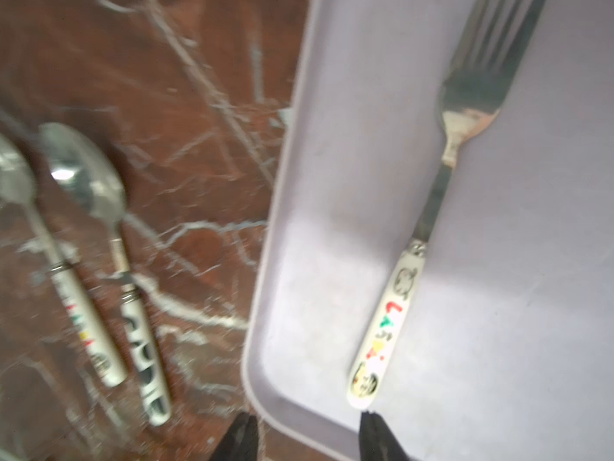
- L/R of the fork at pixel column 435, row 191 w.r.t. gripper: right
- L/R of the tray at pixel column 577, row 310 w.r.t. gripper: right
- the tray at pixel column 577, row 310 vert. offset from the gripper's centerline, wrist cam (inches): up by 0.6
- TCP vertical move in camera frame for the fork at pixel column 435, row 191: up
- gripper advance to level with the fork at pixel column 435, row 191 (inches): 2.4
